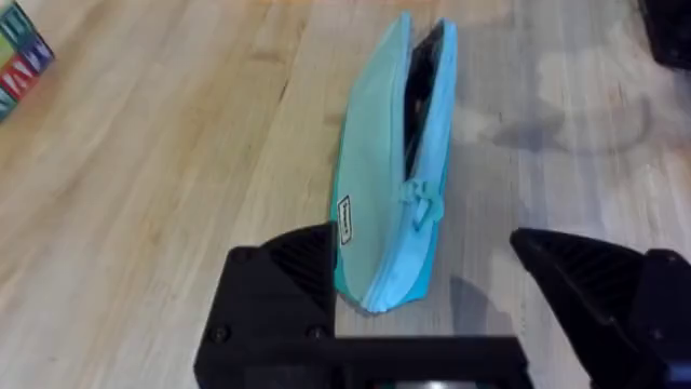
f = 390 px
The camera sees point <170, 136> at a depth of 0.347 m.
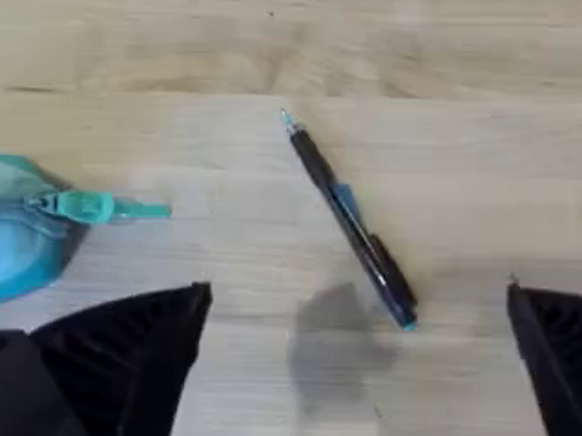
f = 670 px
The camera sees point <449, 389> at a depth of 0.364 m.
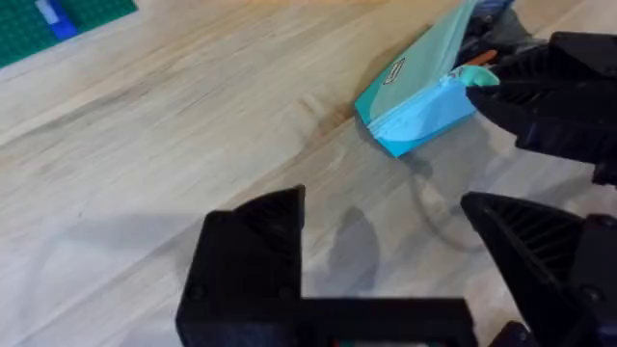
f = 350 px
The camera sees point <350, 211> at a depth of 0.358 m.
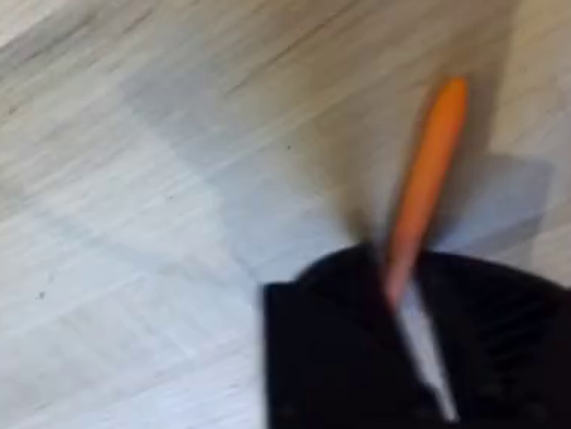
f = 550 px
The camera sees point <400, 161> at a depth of 0.188 m.
